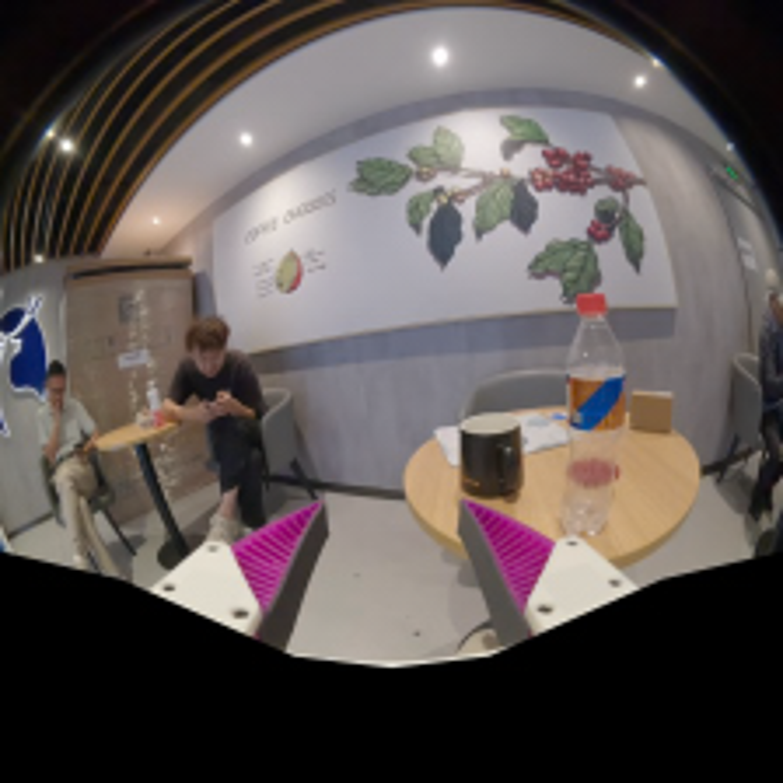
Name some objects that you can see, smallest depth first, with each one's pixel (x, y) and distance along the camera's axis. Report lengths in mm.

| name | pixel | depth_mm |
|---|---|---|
| clear plastic bottle | [595, 379] | 216 |
| black mug | [491, 442] | 367 |
| white paper napkin | [540, 431] | 564 |
| gray chair | [515, 389] | 1223 |
| coffee cherry wall poster | [449, 200] | 1290 |
| gray chair | [277, 442] | 1631 |

